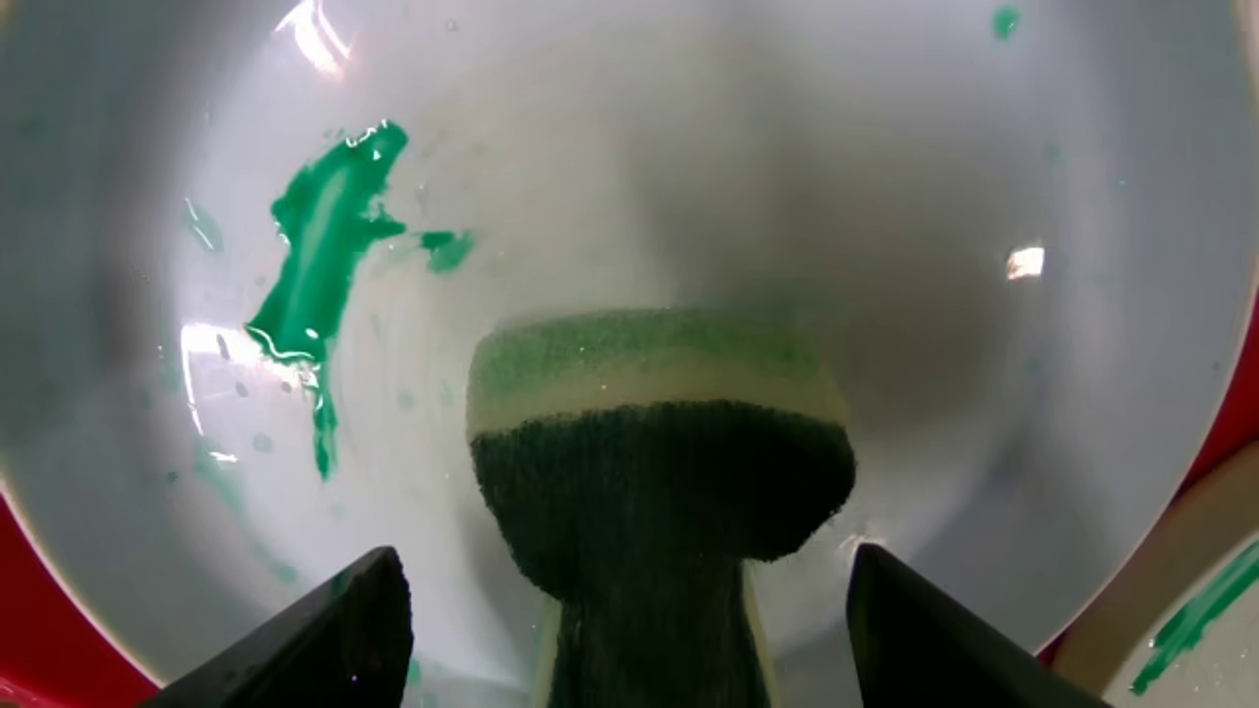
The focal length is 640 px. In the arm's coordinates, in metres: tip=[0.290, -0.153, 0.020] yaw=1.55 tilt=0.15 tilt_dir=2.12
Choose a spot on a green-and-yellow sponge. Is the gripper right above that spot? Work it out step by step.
Green-and-yellow sponge: pixel (659, 453)
Spot straight below the gripper: (624, 582)
Offset right in the image ≈ 0.003 m
Offset up in the image ≈ 0.027 m
Image right, in the arm's axes = (cos(yaw), sin(yaw)) = (cos(1.55), sin(1.55)) = (0.021, 1.000)
Image up, in the arm's axes = (-sin(yaw), cos(yaw)) = (-1.000, 0.021)
Move = offset right × image right + offset up × image up = 0.003 × (0.021, 1.000) + 0.027 × (-1.000, 0.021) = (-0.027, 0.004) m
Target = tip + move = (0.290, -0.153) + (-0.027, 0.004) = (0.263, -0.149) m
Distance to move = √((-0.027)² + 0.004²) = 0.027 m
Lined up (within 0.02 m)? 0.027 ≥ 0.02, so no
